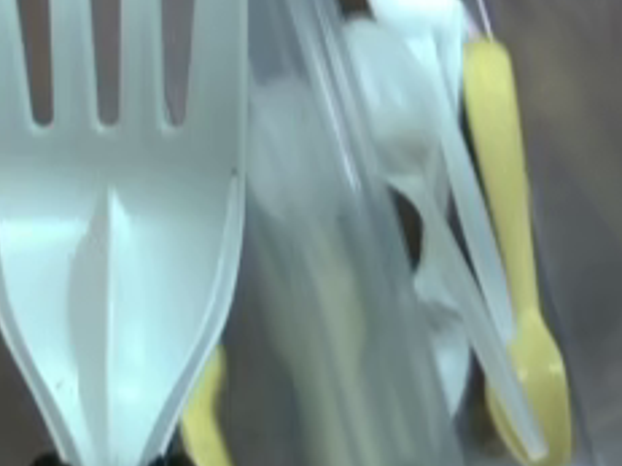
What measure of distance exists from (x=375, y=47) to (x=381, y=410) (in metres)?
0.13

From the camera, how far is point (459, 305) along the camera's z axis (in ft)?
1.07

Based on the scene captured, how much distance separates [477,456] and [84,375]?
264 millimetres

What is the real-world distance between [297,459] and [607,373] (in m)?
0.14

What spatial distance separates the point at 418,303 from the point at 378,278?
0.02 metres

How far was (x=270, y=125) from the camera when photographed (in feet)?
0.99

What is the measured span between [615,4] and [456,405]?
0.591 feet

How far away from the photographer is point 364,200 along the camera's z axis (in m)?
0.32

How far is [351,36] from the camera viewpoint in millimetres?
313

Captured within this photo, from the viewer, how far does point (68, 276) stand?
96mm

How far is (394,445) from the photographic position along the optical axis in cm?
32.2

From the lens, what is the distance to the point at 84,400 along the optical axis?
95mm

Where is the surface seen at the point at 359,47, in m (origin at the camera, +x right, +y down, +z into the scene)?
(0.016, -0.065, 0.313)

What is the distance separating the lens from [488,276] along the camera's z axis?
1.086ft

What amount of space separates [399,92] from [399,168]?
0.087 feet

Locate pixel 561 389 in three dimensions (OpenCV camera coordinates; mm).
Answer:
(88, 56, 346)

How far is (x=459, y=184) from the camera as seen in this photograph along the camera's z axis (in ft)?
1.08

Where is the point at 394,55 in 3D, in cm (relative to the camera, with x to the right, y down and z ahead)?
(2.8, -6.3, 31.9)
